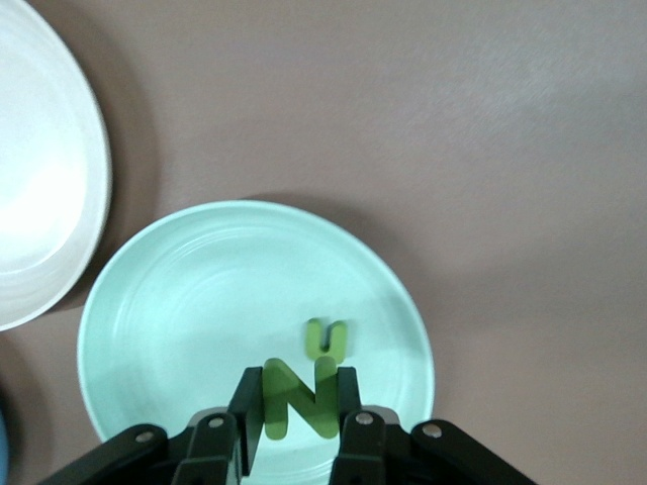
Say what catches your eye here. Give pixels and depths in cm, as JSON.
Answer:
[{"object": "small green letter", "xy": [328, 338], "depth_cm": 22.9}]

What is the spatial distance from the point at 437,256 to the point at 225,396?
0.511 ft

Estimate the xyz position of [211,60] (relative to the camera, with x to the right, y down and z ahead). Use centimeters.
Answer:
(-6.2, -10.1, 21.3)

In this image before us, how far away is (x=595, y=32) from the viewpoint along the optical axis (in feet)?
0.633

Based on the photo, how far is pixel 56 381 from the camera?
0.857ft

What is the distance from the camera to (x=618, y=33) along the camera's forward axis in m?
0.192

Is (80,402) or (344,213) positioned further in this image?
(80,402)

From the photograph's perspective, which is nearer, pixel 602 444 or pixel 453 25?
pixel 453 25

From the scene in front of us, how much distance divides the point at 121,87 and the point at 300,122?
0.345ft

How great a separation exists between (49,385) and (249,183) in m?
0.198

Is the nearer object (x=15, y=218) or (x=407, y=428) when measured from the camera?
(x=407, y=428)

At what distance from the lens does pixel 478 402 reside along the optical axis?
0.234 metres

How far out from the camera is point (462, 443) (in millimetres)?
103

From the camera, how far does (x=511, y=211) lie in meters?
0.213

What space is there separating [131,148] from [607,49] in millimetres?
259

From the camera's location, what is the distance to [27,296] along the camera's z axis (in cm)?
23.2

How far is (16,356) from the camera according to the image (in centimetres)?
26.1

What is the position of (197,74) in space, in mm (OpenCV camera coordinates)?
(-71, -94, 215)
